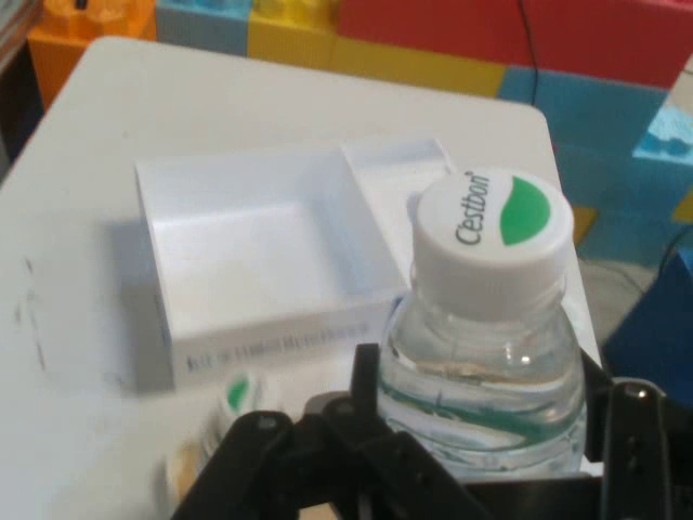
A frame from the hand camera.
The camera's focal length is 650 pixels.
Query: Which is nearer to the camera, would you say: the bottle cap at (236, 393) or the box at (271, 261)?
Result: The bottle cap
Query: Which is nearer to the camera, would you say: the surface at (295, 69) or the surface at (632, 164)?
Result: The surface at (295, 69)
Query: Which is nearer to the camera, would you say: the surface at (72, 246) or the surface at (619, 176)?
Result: The surface at (72, 246)
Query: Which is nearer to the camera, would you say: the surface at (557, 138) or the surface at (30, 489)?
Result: The surface at (30, 489)
